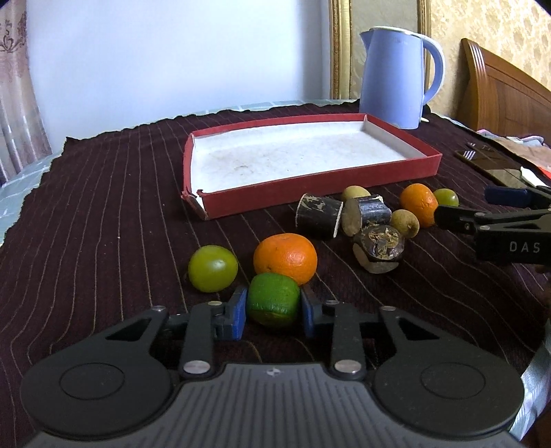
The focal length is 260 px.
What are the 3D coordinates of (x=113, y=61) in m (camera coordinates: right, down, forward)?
(-0.602, -0.632, 0.674)

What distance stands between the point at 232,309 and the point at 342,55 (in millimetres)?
888

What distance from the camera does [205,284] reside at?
0.547 feet

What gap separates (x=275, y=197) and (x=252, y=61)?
0.790 m

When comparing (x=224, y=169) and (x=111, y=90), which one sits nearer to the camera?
(x=224, y=169)

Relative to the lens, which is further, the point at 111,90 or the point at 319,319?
the point at 111,90

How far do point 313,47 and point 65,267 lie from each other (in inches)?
38.40

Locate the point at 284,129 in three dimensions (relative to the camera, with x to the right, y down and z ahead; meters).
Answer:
(0.018, -0.164, 0.400)

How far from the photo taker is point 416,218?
0.205 m

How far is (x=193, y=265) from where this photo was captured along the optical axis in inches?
6.61

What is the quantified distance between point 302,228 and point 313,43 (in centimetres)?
87.6

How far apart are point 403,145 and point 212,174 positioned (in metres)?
0.294

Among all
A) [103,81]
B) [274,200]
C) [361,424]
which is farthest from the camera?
[103,81]

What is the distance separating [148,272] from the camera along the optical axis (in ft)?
0.636

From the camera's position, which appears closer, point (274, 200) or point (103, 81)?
point (274, 200)

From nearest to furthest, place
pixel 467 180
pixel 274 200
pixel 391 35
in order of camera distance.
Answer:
pixel 274 200, pixel 467 180, pixel 391 35

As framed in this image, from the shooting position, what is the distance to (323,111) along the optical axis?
568 millimetres

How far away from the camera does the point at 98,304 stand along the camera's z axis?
16.4cm

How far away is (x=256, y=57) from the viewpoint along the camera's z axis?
77.8cm

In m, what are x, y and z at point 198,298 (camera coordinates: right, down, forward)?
(-0.053, 0.049, 0.173)

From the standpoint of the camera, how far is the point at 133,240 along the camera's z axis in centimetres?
22.6

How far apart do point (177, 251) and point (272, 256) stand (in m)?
0.096

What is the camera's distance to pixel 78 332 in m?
0.142
